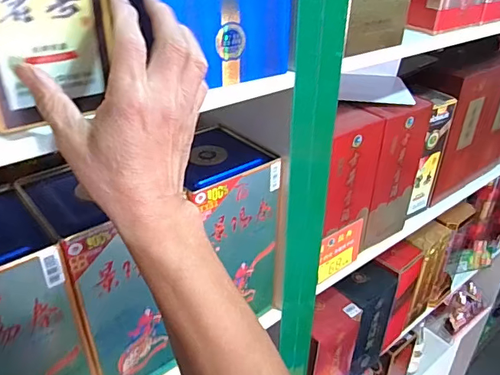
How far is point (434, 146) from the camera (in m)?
0.873
